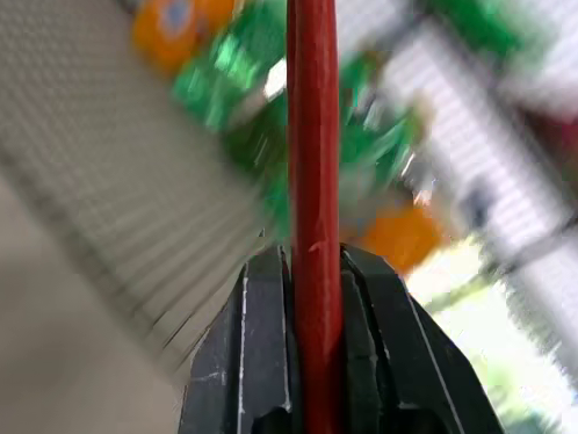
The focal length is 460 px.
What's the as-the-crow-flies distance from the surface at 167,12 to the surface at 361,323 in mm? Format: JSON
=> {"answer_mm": 378}
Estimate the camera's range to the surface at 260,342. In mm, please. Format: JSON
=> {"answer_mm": 63}
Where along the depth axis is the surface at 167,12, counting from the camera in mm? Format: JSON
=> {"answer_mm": 376}
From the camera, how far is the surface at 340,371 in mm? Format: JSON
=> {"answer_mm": 64}
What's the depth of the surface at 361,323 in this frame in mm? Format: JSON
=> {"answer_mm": 67}
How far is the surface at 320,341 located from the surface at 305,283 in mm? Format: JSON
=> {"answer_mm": 8}
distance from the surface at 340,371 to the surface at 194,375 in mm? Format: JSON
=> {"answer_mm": 20}
